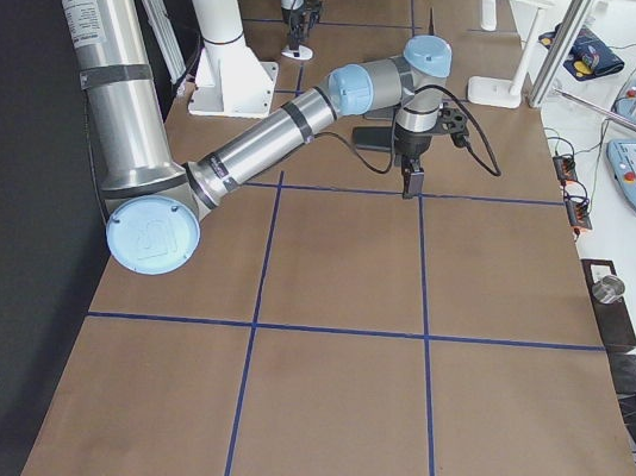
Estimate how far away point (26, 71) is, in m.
0.884
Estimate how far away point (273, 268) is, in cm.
110.9
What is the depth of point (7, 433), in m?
0.946
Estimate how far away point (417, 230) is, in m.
1.168
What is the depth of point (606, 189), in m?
1.379
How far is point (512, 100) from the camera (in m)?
1.431
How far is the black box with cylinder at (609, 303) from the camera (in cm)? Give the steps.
Actual size ≈ 22.2 cm
Edges: (600, 259), (618, 347)
Apparent size = √((618 - 600)² + (347 - 259)²) = 90 px
Focal length ≈ 440 px
Depth = focal length × actual size / apparent size = 440 × 22.2 / 90 = 108.5 cm
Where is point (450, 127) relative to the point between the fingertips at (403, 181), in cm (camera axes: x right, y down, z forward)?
6.8, -9.2, -13.0
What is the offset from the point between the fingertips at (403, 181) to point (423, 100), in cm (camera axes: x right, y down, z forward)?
0.2, -12.3, -21.3
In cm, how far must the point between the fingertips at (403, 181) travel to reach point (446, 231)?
30.3
